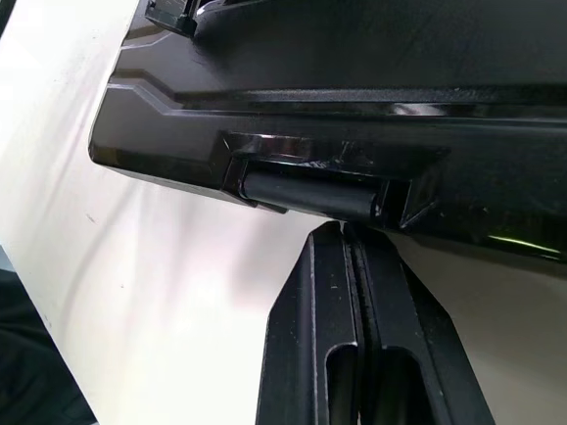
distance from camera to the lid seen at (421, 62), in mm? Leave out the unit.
73
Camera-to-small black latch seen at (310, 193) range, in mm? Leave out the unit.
79
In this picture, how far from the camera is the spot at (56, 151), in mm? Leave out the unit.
237
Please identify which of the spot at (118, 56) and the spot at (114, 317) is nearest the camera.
spot at (118, 56)
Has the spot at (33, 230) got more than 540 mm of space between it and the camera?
No
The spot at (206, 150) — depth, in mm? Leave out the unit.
96
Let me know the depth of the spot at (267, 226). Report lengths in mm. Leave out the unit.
119
